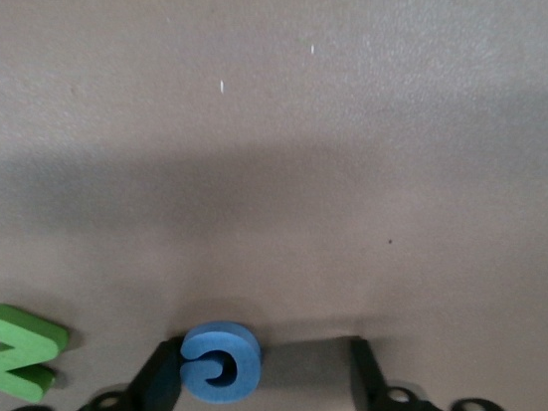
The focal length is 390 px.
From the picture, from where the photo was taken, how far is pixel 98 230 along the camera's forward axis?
14.3 cm

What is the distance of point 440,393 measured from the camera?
15.2 cm

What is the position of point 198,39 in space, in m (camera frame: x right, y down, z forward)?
(-0.025, -0.055, 0.129)

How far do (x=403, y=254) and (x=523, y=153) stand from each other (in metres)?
0.055

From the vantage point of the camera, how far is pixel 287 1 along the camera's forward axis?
0.126 metres

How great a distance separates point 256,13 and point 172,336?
0.122 metres

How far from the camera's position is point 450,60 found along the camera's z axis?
0.128 metres

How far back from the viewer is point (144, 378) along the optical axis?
0.408ft

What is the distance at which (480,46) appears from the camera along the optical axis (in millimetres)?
127

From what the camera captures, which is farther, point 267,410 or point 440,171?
point 267,410

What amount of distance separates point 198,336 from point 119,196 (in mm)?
59

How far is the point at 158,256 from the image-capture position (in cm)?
14.5

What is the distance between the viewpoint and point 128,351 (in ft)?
0.502

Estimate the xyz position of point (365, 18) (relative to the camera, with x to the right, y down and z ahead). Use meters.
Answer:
(0.030, -0.061, 0.126)

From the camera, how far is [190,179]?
13.8 cm

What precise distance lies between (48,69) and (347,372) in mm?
156

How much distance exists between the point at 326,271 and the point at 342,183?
0.033 meters

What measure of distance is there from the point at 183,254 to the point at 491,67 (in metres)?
0.127

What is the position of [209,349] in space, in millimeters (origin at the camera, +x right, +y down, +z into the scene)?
(-24, 54, 143)

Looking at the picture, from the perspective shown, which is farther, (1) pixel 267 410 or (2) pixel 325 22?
(1) pixel 267 410
